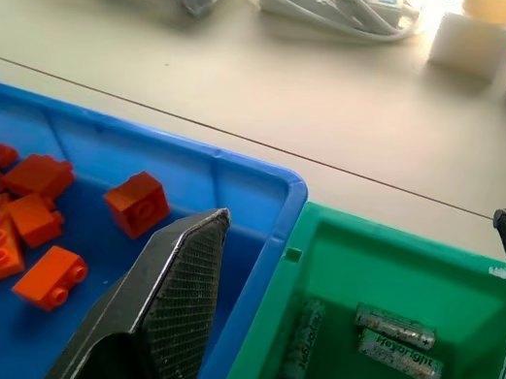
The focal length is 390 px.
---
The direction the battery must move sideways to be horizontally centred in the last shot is left.
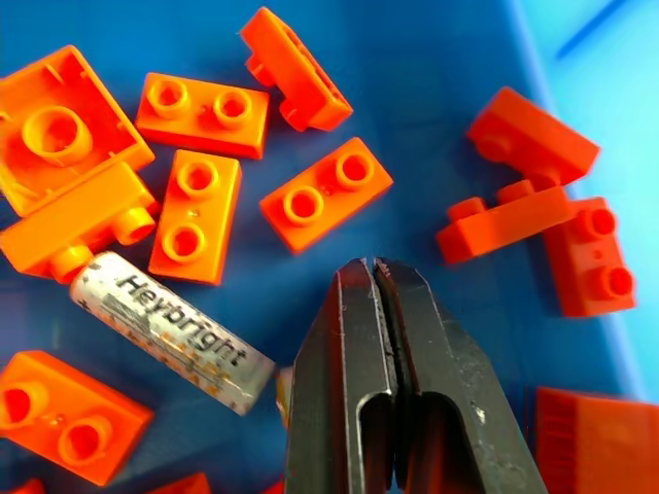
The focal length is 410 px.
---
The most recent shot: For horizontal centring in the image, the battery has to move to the right.
